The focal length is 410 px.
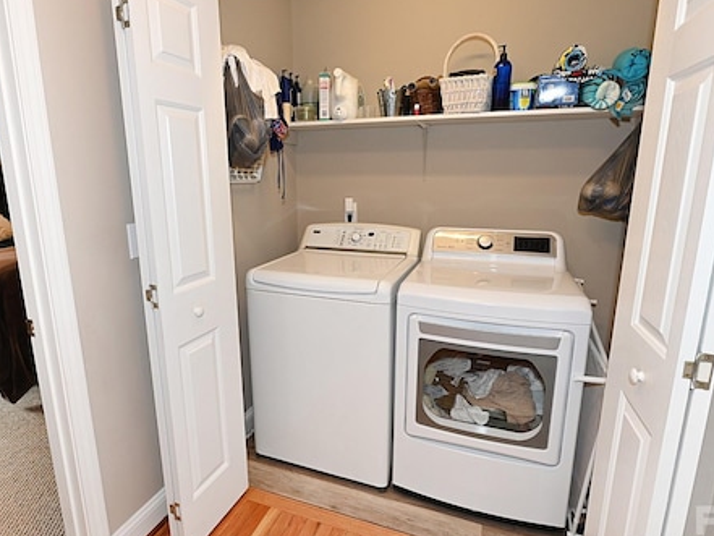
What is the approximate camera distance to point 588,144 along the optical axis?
198cm

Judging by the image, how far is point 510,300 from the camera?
1475 mm

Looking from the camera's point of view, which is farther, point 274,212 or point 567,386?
point 274,212

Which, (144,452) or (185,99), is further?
(144,452)

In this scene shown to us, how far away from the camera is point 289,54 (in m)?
2.39

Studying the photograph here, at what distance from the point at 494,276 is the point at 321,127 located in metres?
1.20

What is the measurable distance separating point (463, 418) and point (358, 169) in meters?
1.45

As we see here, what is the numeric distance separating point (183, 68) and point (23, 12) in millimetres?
407

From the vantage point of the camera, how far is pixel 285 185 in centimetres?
241

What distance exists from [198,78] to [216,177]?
33 centimetres

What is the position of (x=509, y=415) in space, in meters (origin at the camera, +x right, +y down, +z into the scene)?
(0.60, 0.58, 1.66)

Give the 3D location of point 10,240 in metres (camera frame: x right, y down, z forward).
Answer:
(-2.91, -0.24, 3.35)

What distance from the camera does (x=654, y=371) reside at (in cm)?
92

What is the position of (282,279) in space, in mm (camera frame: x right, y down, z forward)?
(-325, 46, 1769)

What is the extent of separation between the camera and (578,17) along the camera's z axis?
1917mm

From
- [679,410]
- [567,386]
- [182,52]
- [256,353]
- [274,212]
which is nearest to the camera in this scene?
[679,410]

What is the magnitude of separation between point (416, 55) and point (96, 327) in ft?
6.52

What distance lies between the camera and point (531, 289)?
1586mm

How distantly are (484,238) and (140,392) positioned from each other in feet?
5.30

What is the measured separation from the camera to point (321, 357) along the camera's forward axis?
5.82ft

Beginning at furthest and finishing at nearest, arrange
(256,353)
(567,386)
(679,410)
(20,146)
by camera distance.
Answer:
(256,353) → (567,386) → (20,146) → (679,410)

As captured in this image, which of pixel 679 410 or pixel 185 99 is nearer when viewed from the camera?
pixel 679 410

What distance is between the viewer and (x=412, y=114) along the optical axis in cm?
201
